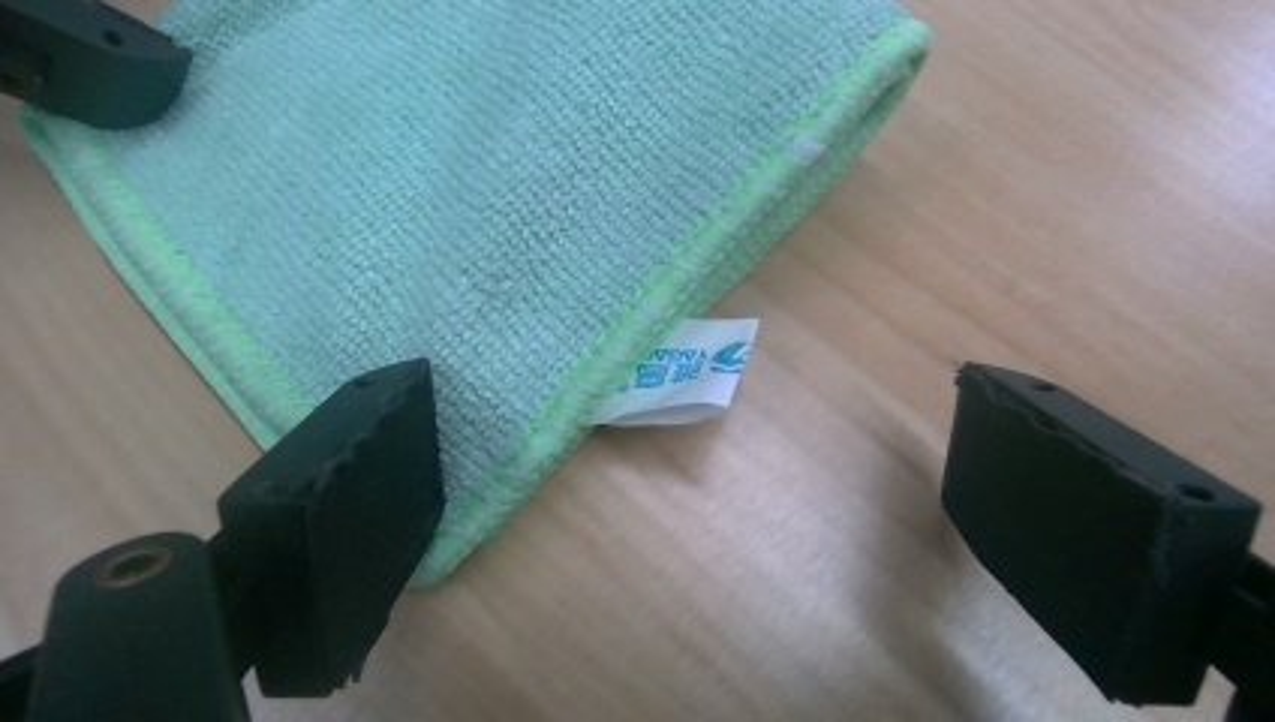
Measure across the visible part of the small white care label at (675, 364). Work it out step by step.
Physical size ≈ 1.3 cm
Edges: (675, 329), (675, 422)
Size in pixels = 422 − 329 = 93 px
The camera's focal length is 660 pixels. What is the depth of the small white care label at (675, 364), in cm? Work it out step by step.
Depth = focal length × physical size ÷ size in pixels = 660 × 1.3 ÷ 93 = 9.2 cm
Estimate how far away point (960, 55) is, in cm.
14.6
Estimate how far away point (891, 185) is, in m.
0.13
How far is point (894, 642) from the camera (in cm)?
9.7
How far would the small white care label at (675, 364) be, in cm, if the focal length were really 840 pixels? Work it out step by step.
Depth = focal length × physical size ÷ size in pixels = 840 × 1.3 ÷ 93 = 11.7 cm
